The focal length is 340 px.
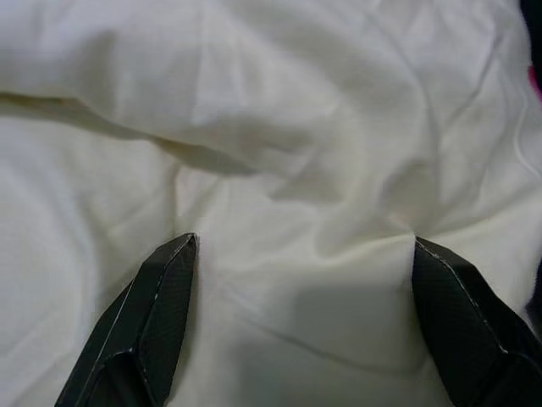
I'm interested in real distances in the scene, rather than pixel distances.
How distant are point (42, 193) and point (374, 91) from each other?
97mm

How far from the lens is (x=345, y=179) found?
0.097m

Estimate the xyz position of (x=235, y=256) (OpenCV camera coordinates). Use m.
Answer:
(-0.011, 0.018, 0.103)

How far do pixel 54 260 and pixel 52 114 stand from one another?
1.76 inches

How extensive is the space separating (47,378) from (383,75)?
0.381ft

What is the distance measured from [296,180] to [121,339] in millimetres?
61

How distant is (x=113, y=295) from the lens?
0.095 meters

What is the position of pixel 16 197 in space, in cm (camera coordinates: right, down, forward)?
(-7.1, 0.0, 9.3)

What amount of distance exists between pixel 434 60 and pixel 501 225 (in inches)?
2.25

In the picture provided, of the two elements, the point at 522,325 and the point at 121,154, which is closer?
the point at 522,325

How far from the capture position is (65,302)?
8.8 centimetres

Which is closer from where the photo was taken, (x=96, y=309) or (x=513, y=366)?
(x=513, y=366)

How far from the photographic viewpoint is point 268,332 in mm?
94

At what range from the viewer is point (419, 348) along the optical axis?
9.6 cm

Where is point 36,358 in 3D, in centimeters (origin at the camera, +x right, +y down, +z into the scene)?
(-5.8, 3.9, 8.3)

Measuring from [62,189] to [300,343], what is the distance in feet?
0.261

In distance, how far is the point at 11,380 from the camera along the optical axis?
0.080m

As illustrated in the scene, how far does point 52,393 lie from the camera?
0.262ft

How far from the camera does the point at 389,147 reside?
0.309 feet

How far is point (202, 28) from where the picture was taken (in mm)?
89

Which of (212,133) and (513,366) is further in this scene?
(212,133)
